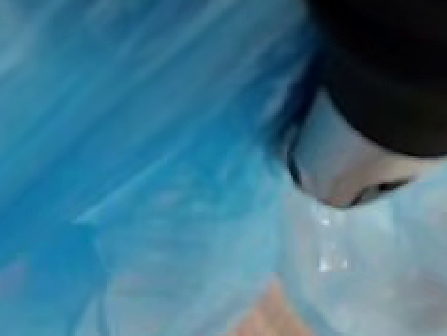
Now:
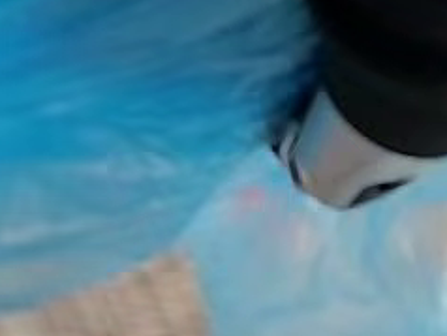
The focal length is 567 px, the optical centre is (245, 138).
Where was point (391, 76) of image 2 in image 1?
on the gripper
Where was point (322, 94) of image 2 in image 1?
on the gripper
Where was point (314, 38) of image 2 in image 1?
on the gripper
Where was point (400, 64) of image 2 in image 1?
on the gripper
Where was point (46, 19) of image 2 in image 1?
moved
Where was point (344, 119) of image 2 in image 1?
on the gripper
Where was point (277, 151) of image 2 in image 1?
on the gripper
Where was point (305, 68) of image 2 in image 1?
on the gripper
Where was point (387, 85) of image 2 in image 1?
on the gripper
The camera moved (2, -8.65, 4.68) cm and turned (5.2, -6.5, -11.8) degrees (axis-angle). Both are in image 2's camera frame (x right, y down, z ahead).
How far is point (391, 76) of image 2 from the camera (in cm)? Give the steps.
Same point in image 1: it moves with the camera, so can't triangulate
Estimated depth ~ 7.2 cm
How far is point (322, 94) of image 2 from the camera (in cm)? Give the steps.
Same point in image 1: it moves with the camera, so can't triangulate
Estimated depth ~ 8.7 cm
